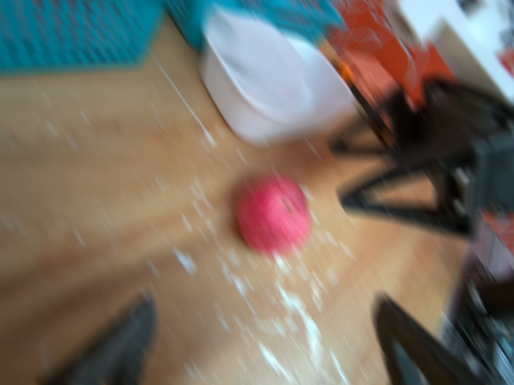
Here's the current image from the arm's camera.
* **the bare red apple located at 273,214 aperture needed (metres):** 0.066
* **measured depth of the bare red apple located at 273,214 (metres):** 0.187
